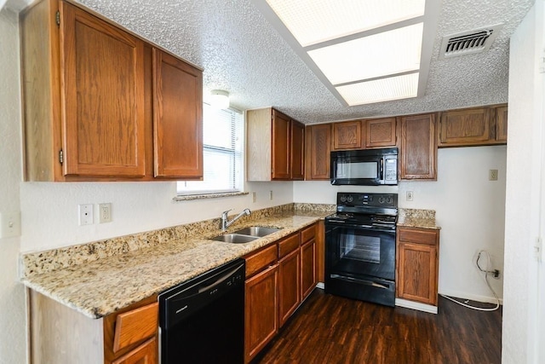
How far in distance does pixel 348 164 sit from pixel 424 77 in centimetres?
147

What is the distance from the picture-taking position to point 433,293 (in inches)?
101

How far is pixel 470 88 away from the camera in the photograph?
210cm

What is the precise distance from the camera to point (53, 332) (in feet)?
3.82

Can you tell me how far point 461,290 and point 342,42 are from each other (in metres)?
3.14

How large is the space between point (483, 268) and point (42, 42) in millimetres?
4092

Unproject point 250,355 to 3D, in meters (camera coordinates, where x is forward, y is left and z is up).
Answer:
(1.80, 0.15, -1.22)

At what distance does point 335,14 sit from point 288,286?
83.0 inches

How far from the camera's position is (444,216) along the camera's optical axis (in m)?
3.01

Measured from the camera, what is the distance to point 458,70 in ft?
5.80

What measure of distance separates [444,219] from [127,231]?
327 centimetres

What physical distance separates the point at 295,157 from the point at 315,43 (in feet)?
6.45

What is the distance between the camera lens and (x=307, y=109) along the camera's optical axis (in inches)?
109

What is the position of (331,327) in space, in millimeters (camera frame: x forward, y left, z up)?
(2361, -549, -1350)

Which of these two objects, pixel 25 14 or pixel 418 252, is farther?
pixel 418 252

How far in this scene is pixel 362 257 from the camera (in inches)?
113

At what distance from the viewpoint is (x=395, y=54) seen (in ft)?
4.88

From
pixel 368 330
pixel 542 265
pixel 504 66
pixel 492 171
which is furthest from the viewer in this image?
pixel 492 171

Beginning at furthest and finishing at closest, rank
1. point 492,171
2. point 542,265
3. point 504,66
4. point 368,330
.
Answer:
point 492,171 > point 368,330 > point 504,66 > point 542,265

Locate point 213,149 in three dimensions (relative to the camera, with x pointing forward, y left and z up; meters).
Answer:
(2.46, 0.57, 0.31)

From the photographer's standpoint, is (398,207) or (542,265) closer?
(542,265)

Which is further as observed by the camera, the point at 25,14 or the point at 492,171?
the point at 492,171

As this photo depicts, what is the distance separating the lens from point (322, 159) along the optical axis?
342 cm
